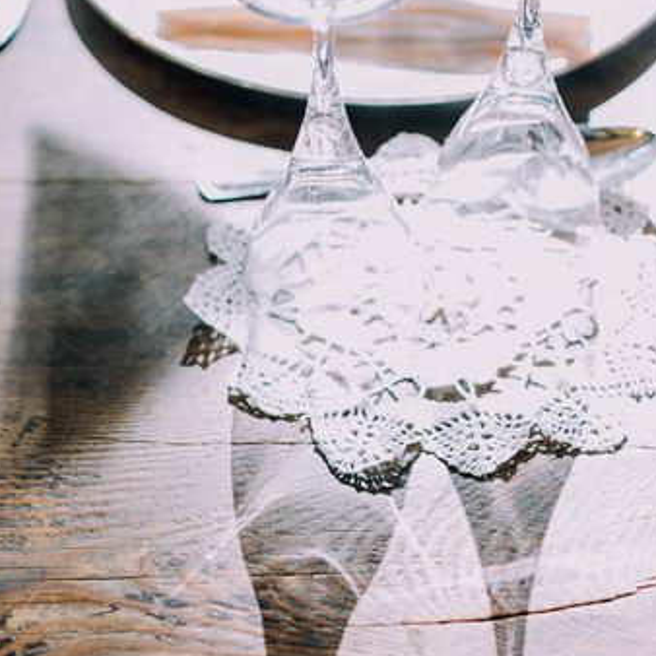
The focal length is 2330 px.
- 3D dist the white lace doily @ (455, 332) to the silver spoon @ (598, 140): 0.128 m.
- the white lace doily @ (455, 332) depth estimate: 0.918 m.
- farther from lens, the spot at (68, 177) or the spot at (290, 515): The spot at (68, 177).
